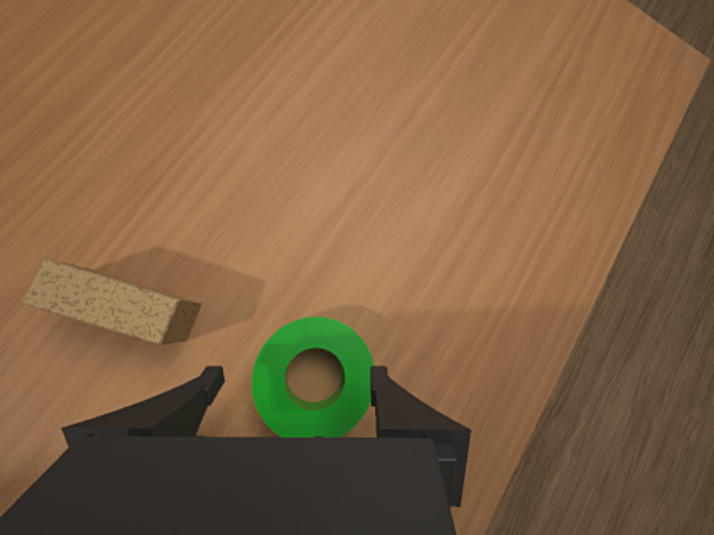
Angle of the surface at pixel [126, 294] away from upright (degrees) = 90 deg
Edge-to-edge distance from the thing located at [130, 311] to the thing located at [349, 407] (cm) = 4.2cm
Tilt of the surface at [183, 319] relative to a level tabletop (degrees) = 90 deg
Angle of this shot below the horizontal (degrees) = 78 deg
